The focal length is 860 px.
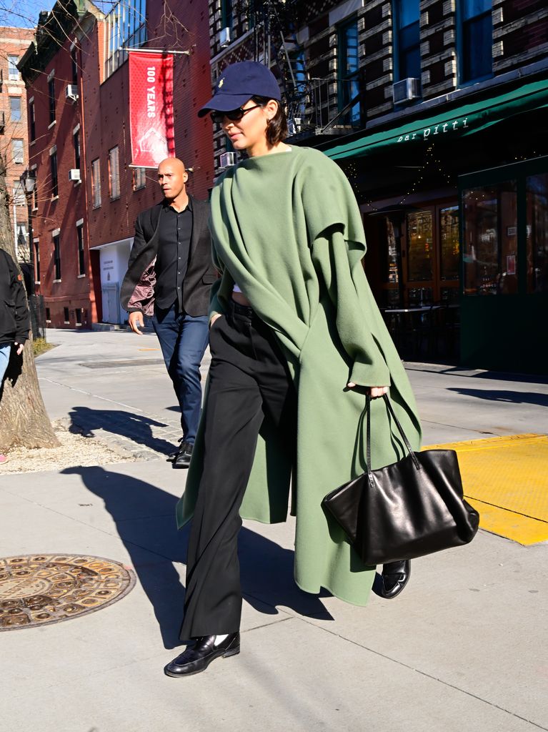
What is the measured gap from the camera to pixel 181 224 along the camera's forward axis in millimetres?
6309

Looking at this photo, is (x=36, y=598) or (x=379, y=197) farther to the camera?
(x=379, y=197)

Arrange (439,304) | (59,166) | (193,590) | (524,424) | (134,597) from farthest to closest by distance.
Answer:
(59,166)
(439,304)
(524,424)
(134,597)
(193,590)

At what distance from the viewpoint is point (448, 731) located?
8.09 feet

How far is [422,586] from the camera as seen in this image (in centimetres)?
370

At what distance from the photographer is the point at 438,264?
17188 millimetres

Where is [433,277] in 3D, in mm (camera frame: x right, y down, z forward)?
(3222, -1799, 17406)

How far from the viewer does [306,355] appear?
3.02 metres

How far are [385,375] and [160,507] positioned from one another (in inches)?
98.1

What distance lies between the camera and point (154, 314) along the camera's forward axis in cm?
647

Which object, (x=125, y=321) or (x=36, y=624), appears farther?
(x=125, y=321)

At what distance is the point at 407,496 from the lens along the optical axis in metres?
3.00

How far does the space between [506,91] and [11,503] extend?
10.8m

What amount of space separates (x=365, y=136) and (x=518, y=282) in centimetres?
578

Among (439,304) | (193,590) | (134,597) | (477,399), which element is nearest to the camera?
(193,590)

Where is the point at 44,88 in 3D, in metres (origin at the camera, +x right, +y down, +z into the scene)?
(-10.68, -12.93, 40.09)

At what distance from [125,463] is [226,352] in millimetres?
3416

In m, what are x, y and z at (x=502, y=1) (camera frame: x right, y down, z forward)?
(3.68, -5.88, 13.87)

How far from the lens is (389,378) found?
3033 mm

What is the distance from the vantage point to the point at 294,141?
1898cm

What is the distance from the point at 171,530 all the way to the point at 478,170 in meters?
11.1

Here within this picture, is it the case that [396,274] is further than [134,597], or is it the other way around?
[396,274]

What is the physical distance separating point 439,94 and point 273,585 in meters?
13.4
